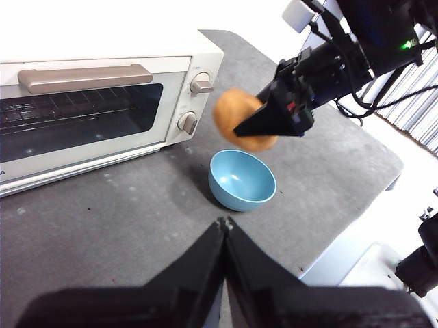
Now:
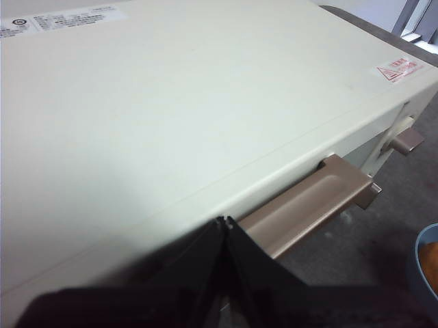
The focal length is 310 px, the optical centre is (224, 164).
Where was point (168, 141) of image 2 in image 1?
[49, 28]
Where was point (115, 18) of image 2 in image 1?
out of view
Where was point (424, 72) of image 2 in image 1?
[214, 44]
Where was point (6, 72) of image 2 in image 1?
out of view
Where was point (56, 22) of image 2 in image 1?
out of view
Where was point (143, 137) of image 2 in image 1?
[36, 24]
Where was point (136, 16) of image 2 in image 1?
out of view
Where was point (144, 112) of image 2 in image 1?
[40, 16]
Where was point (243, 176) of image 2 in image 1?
[83, 47]
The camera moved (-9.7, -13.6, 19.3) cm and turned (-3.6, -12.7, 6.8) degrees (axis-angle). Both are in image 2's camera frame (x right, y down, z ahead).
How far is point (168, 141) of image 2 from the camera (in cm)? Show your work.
Same point in image 1: (49, 28)
Lens distortion: small
With the camera's turn undone = (49, 28) rotated by (3.6, 12.7, -6.8) degrees = (113, 35)
Parallax in y = 35 - 141 = -106 px
Pixels from centre = 35 - 164 = -129 px
Depth = (focal length * move down - pixels from centre * move ahead) / parallax = (310 * (-13.6) - (-129) * 19.3) / (-106) = (-4216 - (-2489.7)) / (-106) = -1726.3 / (-106) = 16.3 cm
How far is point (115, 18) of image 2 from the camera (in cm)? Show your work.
Same point in image 1: out of view, so can't triangulate
Depth ≈ 26.2 cm
